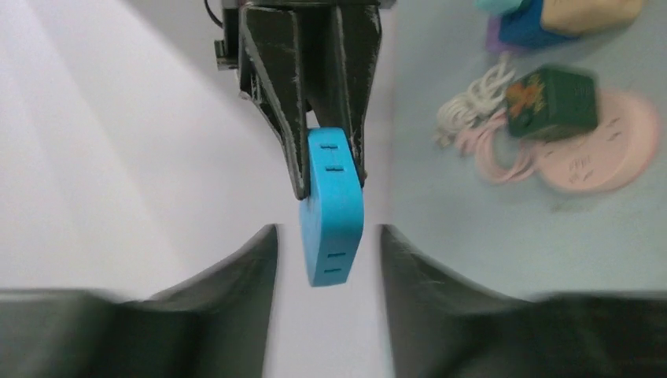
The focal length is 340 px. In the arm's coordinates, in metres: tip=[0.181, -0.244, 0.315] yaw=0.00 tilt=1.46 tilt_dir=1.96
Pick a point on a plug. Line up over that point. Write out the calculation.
Plug: pixel (333, 213)
Going straight down, the gripper lands at: (330, 229)
Error right in the picture ≈ 0.029 m
Error up in the picture ≈ 0.001 m
Picture right, in the arm's axes = (cos(yaw), sin(yaw)) = (cos(0.00), sin(0.00)) = (1.000, 0.000)
Picture up, in the arm's axes = (-sin(yaw), cos(yaw)) = (0.000, 1.000)
Move = error right × picture right + error up × picture up = 0.029 × (1.000, 0.000) + 0.001 × (0.000, 1.000) = (0.029, 0.001) m
Goal = tip + move = (0.181, -0.244) + (0.029, 0.001) = (0.210, -0.243) m
Distance to move = √(0.029² + 0.001²) = 0.029 m
Lined up already (within 0.02 m)? 0.029 ≥ 0.02, so no
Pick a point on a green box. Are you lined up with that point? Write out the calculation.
Green box: pixel (550, 98)
Going straight down, the gripper lands at: (330, 229)
Error right in the picture ≈ -0.050 m (as if seen from straight overhead; perspective puts the point's pixel right of the landing spot)
Error up in the picture ≈ 0.132 m
Picture right, in the arm's axes = (cos(yaw), sin(yaw)) = (cos(0.00), sin(0.00)) = (1.000, 0.000)
Picture up, in the arm's axes = (-sin(yaw), cos(yaw)) = (0.000, 1.000)
Move = error right × picture right + error up × picture up = -0.050 × (1.000, 0.000) + 0.132 × (0.000, 1.000) = (-0.050, 0.132) m
Goal = tip + move = (0.181, -0.244) + (-0.050, 0.132) = (0.131, -0.112) m
Distance to move = √((-0.050)² + 0.132²) = 0.141 m
Lined up (within 0.02 m)? 0.141 ≥ 0.02, so no
